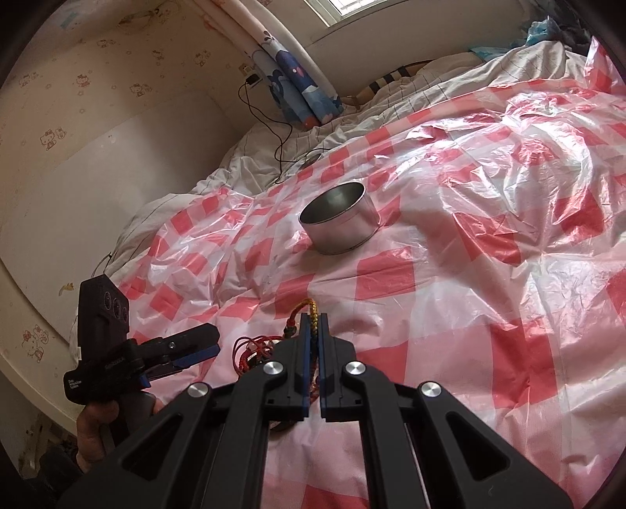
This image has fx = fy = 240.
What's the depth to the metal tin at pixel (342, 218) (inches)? 10.6
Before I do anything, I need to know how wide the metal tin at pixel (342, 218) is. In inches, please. 3.5
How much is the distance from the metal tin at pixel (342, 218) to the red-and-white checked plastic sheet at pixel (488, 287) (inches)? 6.9
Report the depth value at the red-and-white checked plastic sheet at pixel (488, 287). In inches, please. 5.2
